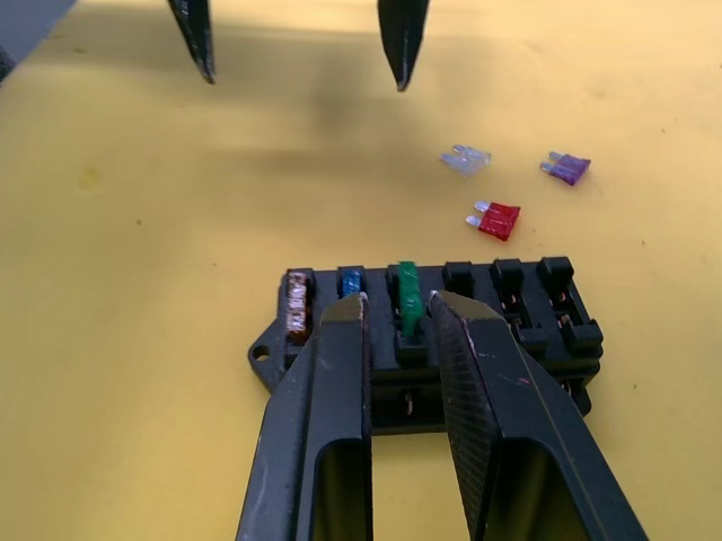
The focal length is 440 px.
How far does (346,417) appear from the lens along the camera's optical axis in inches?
2.41

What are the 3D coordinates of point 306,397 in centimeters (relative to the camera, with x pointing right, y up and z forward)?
(-0.8, -1.9, 6.6)

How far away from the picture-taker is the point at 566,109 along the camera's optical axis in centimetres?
24.8

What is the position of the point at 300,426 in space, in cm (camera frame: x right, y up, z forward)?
(-0.9, -2.2, 6.2)

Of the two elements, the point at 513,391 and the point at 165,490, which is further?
the point at 165,490

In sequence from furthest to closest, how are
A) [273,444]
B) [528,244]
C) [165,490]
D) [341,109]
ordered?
[341,109] > [528,244] > [165,490] > [273,444]

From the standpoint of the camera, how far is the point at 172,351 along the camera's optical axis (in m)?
0.155

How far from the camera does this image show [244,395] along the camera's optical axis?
14.6cm

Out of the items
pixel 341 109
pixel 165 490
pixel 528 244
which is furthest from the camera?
pixel 341 109

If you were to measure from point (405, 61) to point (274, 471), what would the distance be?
0.175 m

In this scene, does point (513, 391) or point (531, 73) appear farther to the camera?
point (531, 73)

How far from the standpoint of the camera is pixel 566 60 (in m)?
0.284

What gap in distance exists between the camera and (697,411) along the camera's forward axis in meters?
0.143

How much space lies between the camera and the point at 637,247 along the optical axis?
0.186 m

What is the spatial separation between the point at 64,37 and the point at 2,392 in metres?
0.273

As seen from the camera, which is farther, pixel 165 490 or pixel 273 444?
pixel 165 490

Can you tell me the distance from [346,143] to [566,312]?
0.141m

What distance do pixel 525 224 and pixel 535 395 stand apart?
14.3cm

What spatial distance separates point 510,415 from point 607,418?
105 millimetres

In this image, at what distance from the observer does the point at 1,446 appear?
0.448ft

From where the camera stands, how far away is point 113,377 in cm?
15.0

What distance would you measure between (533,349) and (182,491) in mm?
110

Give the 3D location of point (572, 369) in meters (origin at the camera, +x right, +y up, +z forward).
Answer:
(0.061, -0.029, 0.127)
